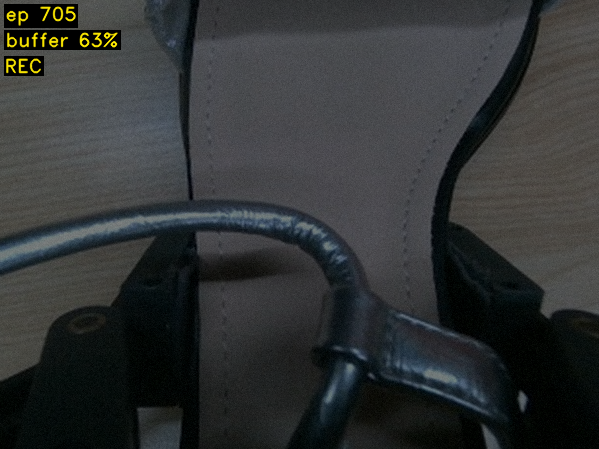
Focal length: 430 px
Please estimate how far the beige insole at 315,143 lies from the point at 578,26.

About 3.7 inches, straight-line.

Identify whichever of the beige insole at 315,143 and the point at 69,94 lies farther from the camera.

Probably the point at 69,94.

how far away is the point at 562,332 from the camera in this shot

Maybe 2.8 inches.

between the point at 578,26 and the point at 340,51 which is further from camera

The point at 578,26 is further away.

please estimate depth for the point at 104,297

Roughly 4.2 inches from the viewpoint.

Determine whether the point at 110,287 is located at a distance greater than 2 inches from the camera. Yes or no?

yes

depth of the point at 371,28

That's 3.5 inches.

